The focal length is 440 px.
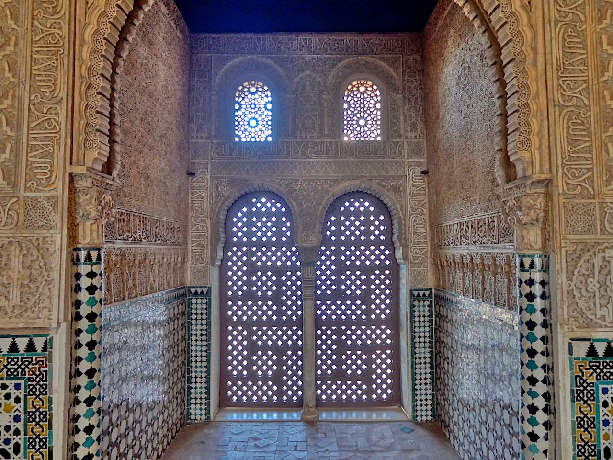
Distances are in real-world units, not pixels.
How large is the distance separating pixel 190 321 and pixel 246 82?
328cm

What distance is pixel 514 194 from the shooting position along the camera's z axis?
307cm

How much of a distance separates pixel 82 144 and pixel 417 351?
459 centimetres

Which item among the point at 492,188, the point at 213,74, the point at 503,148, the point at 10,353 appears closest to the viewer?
the point at 10,353

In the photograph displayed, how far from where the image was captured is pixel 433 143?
5.62 m

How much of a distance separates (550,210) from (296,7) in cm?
394

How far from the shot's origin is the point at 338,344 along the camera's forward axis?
19.6 feet

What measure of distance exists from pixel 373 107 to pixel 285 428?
14.2 ft

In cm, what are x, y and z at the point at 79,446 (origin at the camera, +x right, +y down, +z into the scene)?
(-145, 138, 281)

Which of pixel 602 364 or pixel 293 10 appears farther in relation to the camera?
pixel 293 10

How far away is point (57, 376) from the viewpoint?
2.76 meters

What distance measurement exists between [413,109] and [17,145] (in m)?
4.67

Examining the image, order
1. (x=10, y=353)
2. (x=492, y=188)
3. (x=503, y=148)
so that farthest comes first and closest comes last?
(x=492, y=188), (x=503, y=148), (x=10, y=353)

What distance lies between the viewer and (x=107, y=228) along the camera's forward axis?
3.62m

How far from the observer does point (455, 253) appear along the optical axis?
16.0ft

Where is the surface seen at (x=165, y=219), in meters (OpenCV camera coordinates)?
(-1.59, -0.12, 4.99)

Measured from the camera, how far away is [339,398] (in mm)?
5914

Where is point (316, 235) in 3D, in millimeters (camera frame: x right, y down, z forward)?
(135, 72, 5762)

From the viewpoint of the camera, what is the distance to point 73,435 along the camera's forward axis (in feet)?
9.26

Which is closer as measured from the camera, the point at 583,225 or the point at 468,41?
the point at 583,225

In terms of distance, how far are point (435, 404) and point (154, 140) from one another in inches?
184

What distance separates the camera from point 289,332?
5.94 metres

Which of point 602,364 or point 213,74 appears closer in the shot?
point 602,364
